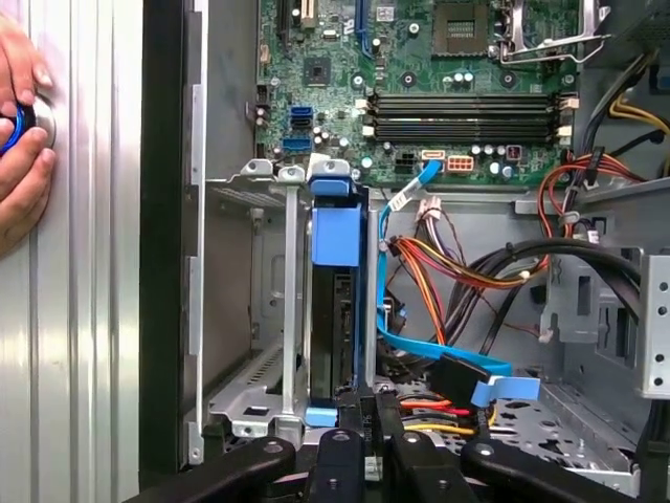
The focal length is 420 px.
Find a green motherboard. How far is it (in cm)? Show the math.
Position in the image: (366, 81)
Edge pixels: (258, 93), (574, 93)
Apparent size = 574 - 258 = 316 px
Real size ~ 23.6 cm
Distance = focal length * real size / apparent size = 420 * 23.6 / 316 = 31.4 cm
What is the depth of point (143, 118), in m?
0.180
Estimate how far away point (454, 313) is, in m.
0.274
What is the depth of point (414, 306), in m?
0.338
